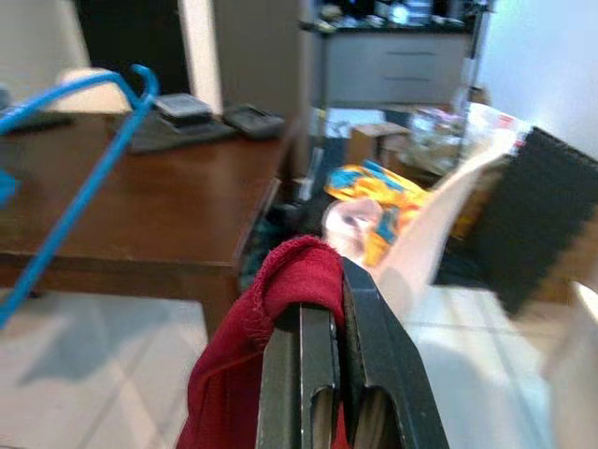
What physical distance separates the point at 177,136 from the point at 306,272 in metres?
0.777

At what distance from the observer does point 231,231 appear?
50.8 cm

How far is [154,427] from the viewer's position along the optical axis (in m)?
0.955

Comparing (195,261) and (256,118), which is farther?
(256,118)

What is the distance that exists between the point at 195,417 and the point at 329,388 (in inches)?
2.54

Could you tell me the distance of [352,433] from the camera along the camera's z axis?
6.8 centimetres

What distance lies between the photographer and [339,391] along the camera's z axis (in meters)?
0.068

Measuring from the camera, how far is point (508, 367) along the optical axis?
1.122 metres

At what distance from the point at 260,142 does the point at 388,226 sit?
33.2cm

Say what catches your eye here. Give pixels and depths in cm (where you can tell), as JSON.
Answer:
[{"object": "red cloth", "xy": [299, 271], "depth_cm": 8.7}, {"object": "blue hanger", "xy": [91, 182]}]

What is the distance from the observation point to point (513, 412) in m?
1.004

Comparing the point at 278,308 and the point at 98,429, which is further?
the point at 98,429

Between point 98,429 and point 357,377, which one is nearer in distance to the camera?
point 357,377

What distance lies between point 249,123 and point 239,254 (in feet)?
1.446

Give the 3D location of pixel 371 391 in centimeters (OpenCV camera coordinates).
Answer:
(1.2, 3.0, 6.6)

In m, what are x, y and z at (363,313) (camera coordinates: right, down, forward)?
(0.013, 0.019, 0.077)

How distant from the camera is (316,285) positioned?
82 millimetres

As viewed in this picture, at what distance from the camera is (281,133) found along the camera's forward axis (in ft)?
2.713
